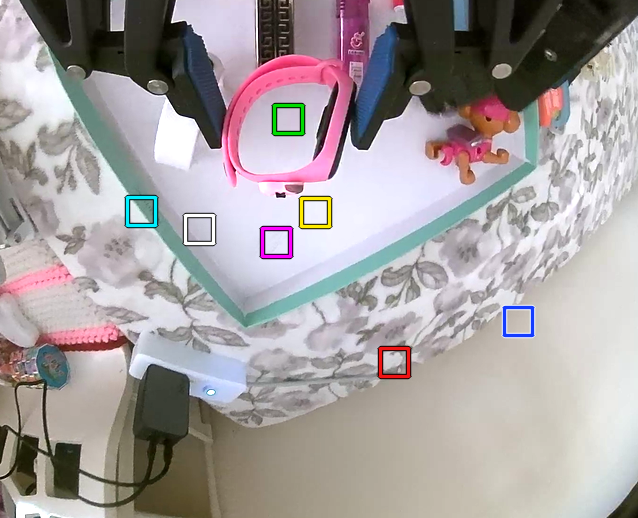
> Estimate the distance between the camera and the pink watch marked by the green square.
6.3 inches
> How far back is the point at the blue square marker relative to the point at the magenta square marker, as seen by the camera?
8.9 inches
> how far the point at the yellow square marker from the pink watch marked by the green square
2.7 inches
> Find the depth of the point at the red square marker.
15.0 inches
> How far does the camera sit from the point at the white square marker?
7.3 inches
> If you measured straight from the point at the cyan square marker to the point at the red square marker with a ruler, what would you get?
14.2 inches
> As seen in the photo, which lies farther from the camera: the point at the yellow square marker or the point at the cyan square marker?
the point at the yellow square marker
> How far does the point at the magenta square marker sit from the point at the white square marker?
2.2 inches
